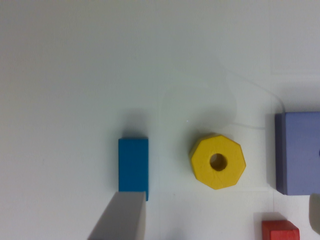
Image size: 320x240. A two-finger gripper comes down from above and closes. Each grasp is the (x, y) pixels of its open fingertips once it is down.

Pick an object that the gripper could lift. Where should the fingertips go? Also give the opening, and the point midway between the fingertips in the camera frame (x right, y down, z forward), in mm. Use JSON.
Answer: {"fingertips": [[190, 186], [239, 132]], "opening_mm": 74, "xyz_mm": [55, 41, 315]}

